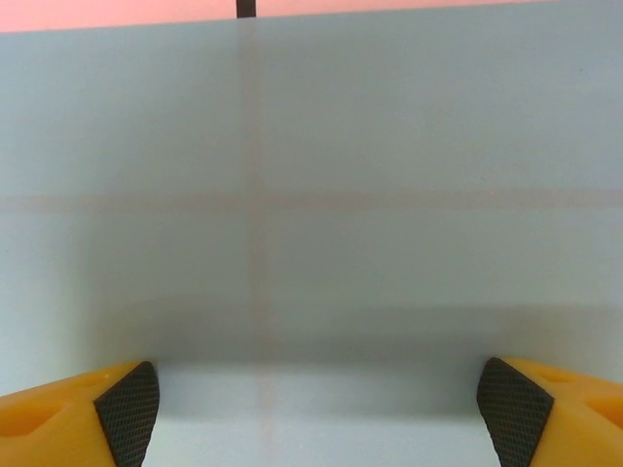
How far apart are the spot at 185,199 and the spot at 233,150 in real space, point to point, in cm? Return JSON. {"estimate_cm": 1.6}
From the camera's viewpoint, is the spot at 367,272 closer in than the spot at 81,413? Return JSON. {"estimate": false}
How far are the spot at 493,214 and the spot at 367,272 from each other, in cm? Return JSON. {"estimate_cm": 3.0}
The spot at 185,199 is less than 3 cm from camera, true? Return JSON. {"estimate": false}
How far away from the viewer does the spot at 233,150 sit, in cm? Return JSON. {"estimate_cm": 8.3}
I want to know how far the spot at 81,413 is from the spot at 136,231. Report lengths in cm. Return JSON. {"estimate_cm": 3.9}
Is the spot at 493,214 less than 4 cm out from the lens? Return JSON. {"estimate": false}
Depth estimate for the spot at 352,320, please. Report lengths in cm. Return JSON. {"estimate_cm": 9.0}
